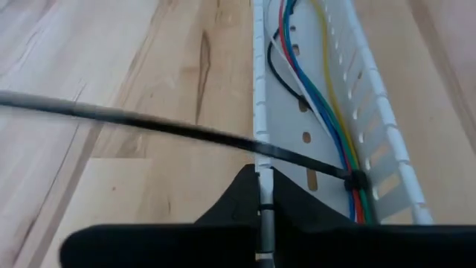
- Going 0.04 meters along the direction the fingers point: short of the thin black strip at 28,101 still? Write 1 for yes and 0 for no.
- 1
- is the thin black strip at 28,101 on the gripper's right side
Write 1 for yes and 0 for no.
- 0
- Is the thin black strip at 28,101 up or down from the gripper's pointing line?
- up
